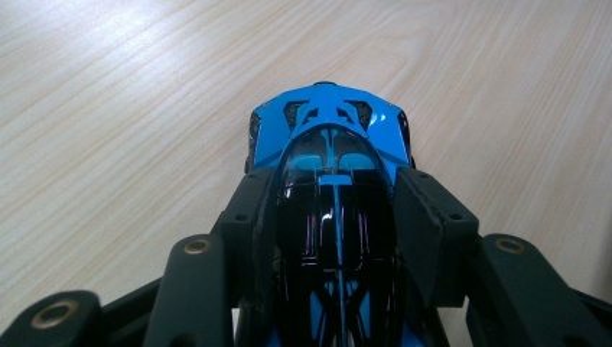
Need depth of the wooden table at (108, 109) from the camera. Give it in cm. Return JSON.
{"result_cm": 16.3}

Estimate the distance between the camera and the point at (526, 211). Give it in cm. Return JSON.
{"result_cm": 14.0}

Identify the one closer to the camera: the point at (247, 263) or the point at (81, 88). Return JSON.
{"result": "point at (247, 263)"}

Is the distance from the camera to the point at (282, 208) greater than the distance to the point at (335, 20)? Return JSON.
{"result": false}

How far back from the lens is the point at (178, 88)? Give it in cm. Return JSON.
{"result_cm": 16.9}

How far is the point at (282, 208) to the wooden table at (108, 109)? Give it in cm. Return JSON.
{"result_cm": 12.7}

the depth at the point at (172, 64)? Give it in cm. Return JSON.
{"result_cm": 17.8}

